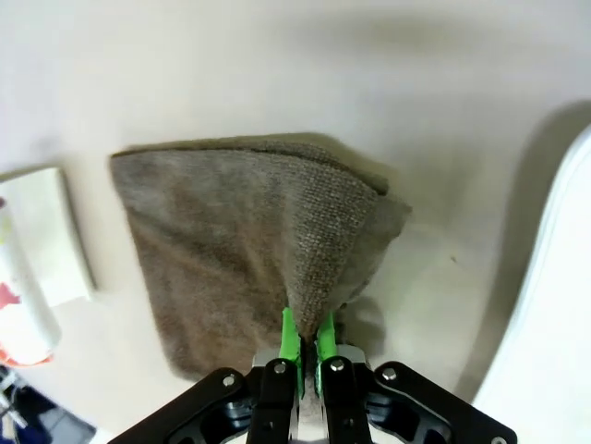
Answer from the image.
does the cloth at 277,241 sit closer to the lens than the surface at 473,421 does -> no
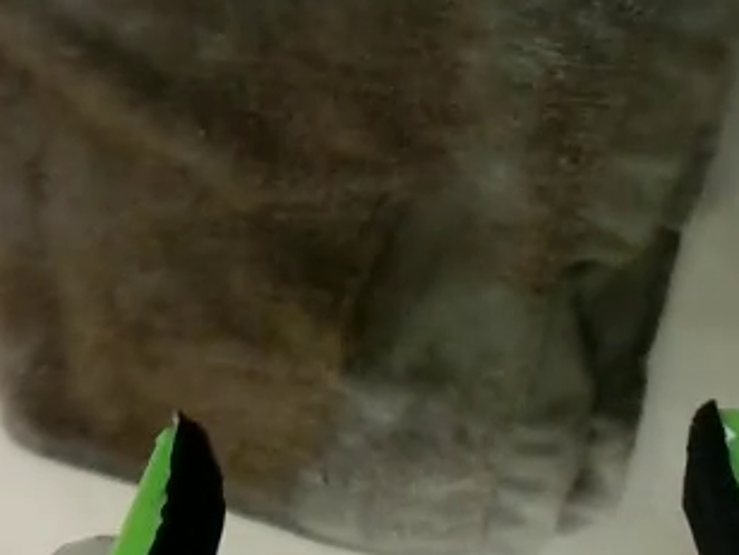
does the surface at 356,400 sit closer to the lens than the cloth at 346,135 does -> no
